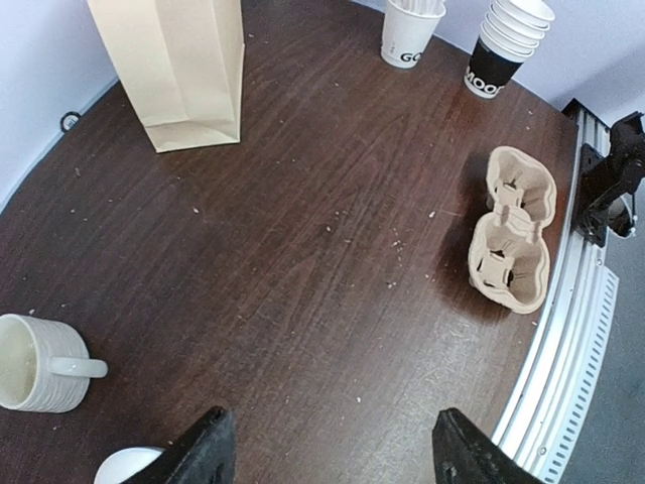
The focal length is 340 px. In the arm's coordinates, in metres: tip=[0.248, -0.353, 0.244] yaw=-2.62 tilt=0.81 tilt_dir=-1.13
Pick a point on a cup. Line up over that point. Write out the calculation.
Cup: pixel (47, 368)
Spot straight below the gripper: (314, 397)
Gap right in the image ~ -0.246 m
Gap up in the image ~ -0.002 m
Image right, in the arm's axes = (cos(yaw), sin(yaw)) = (cos(-2.62), sin(-2.62)) = (-0.867, -0.498)
Image up, in the arm's axes = (-sin(yaw), cos(yaw)) = (0.498, -0.867)
Move = gap right * image right + gap up * image up = -0.246 * (-0.867, -0.498) + (-0.002) * (0.498, -0.867) = (0.212, 0.124) m
Goal = tip + move = (0.248, -0.353) + (0.212, 0.124) = (0.460, -0.229) m
Distance to move = sqrt(0.212**2 + 0.124**2) = 0.246 m
Lined up before the move (within 0.02 m)? 0.246 >= 0.02, so no
